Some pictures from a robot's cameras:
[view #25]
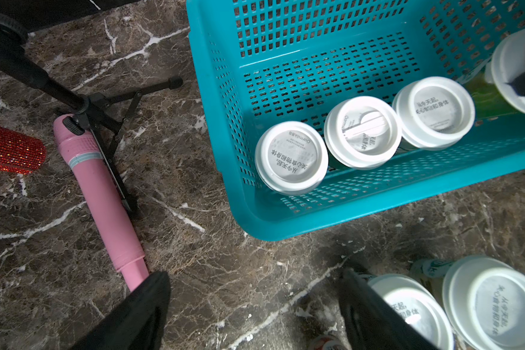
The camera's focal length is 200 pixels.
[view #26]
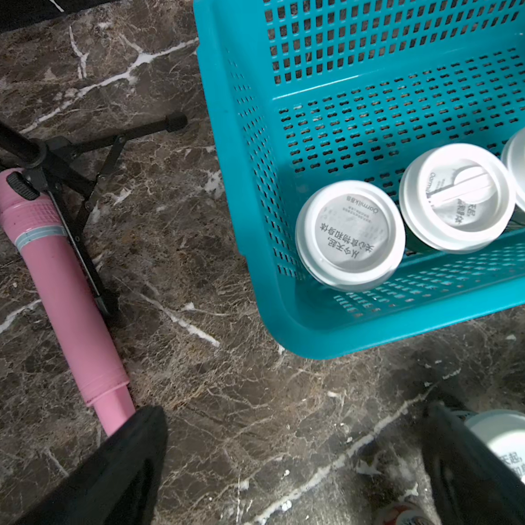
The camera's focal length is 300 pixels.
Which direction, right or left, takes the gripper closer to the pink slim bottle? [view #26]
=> Left.
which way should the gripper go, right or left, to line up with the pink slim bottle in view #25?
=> Left.
